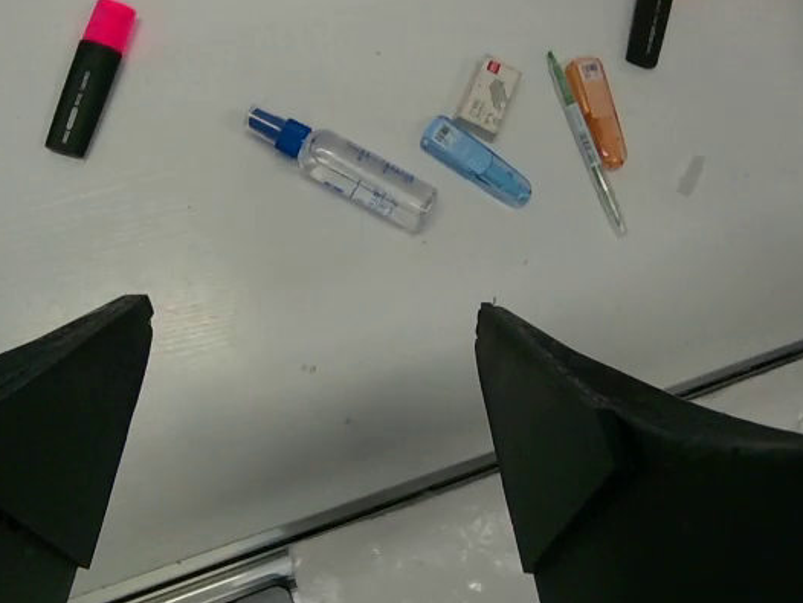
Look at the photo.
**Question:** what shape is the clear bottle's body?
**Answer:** it's a long, slim cylinder.

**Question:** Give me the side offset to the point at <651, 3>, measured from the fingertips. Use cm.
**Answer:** Right: 24.5 centimeters

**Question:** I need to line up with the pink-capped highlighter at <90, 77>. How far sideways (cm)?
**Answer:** Left: 14.7 centimeters

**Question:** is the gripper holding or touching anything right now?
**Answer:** no, its fingers are open with nothing between them.

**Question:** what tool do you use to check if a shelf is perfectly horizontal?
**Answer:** a spirit level

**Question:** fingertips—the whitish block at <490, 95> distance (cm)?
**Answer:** 31.0 centimeters

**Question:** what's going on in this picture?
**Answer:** a dark two-fingered gripper is over a white tabletop with a clear spray bottle, markers, a pen, a little box and a couple of small plastic cases scattered on it.

